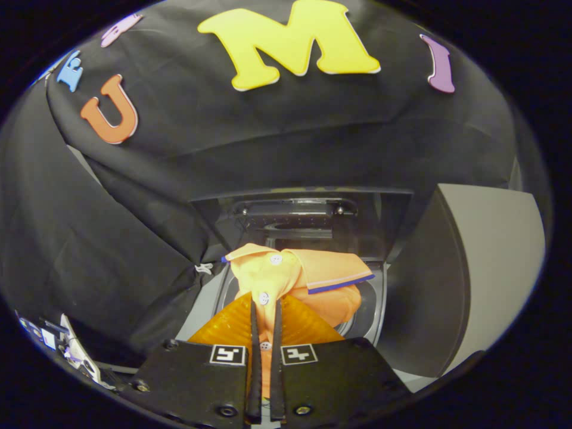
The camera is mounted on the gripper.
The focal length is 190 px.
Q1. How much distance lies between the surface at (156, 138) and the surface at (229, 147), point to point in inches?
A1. around 10.6 in

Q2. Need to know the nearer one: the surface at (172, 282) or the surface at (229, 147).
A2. the surface at (229, 147)

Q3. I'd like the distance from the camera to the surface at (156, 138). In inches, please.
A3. around 19.1 in

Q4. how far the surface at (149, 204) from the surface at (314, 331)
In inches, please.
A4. around 37.9 in

